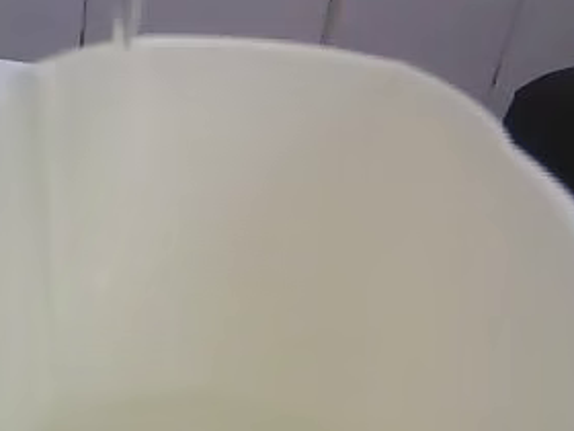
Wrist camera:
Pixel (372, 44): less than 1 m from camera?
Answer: No.
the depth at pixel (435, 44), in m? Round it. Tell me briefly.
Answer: Looks like 1.8 m.
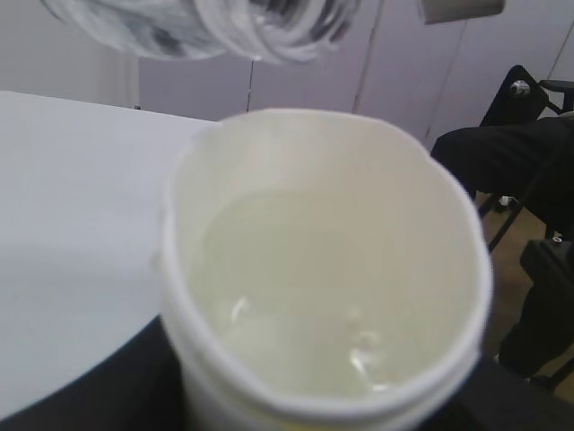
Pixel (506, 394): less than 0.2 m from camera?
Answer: Yes.
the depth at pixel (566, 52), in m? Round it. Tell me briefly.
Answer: Looks like 1.8 m.
